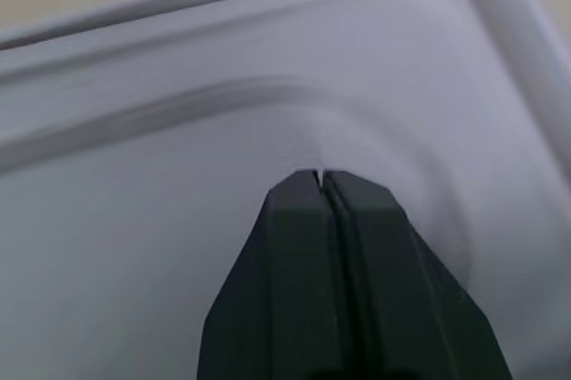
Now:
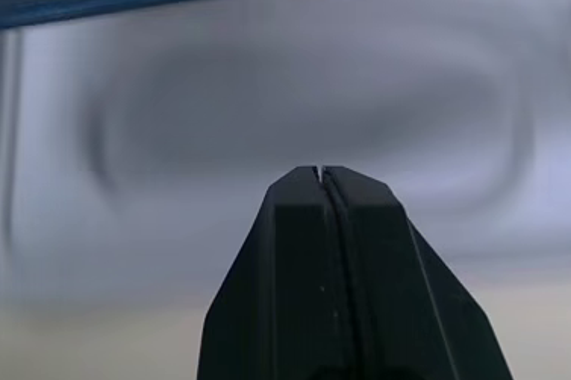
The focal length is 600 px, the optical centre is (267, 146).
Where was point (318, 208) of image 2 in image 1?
on the gripper
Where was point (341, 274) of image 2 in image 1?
on the gripper
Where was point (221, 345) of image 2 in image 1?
on the gripper
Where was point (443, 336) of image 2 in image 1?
on the gripper
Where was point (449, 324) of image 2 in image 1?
on the gripper
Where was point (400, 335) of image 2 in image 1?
on the gripper
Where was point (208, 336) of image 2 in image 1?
on the gripper
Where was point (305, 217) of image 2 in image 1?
on the gripper
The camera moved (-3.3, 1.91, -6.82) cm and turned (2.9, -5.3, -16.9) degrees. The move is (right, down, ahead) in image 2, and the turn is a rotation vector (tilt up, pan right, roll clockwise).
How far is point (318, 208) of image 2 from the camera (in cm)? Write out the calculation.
Same point in image 1: it moves with the camera, so can't triangulate
Depth by eye ~ 7.6 cm
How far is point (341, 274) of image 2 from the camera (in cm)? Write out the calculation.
Same point in image 1: it moves with the camera, so can't triangulate
Depth by eye ~ 6.7 cm
